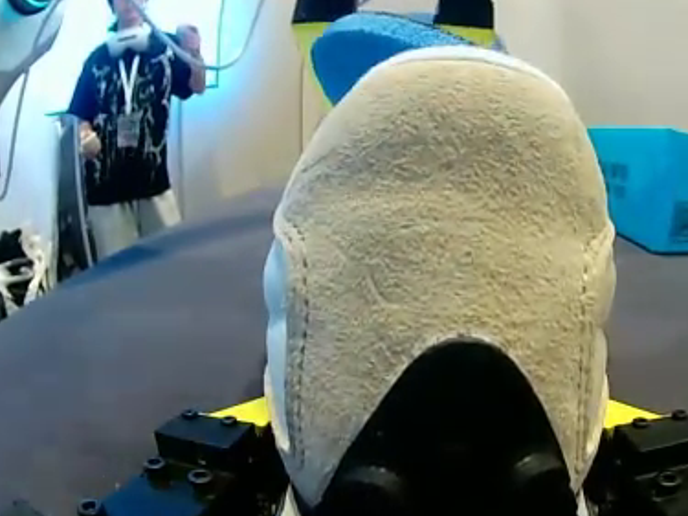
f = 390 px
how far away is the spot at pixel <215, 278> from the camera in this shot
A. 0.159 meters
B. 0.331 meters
B. 0.331 meters
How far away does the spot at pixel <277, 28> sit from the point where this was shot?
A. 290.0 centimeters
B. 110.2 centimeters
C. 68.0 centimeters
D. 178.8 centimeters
D. 178.8 centimeters
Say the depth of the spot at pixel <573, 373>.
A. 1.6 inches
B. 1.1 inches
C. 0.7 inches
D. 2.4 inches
D. 2.4 inches
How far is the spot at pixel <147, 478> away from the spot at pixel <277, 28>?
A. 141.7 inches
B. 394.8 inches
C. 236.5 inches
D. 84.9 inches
D. 84.9 inches
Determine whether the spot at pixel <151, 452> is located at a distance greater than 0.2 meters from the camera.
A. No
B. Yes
A. No
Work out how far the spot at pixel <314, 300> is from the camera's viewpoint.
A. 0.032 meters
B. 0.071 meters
B. 0.071 meters
